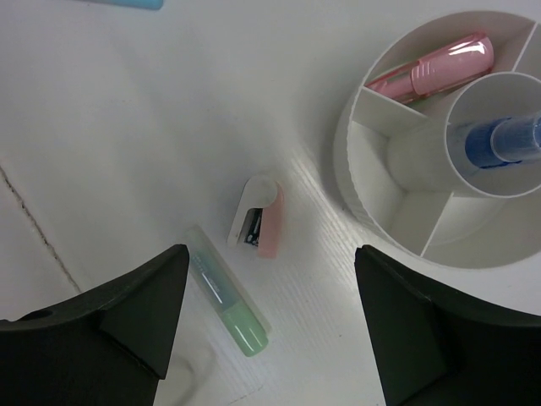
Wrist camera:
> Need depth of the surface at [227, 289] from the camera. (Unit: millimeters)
It's about 287 millimeters away.
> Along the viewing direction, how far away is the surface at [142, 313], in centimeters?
Close to 10 centimeters.
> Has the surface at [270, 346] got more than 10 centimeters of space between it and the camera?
yes
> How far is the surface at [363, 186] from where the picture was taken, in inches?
Maybe 10 inches.
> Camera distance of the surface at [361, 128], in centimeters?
It's 26 centimeters away.
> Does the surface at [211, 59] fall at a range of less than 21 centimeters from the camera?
no
